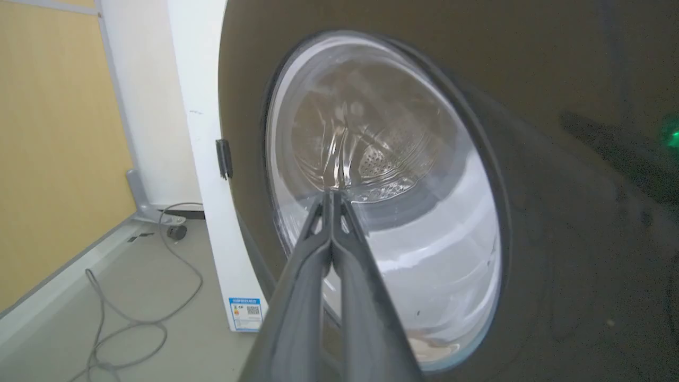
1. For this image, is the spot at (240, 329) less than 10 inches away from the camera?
No
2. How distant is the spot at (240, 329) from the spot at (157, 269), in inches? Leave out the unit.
17.0
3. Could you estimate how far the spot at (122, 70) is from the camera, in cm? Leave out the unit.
83.6
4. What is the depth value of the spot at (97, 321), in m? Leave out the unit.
0.657
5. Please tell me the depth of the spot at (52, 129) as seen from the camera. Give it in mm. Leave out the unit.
667
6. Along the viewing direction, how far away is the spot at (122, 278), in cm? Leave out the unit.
79.6
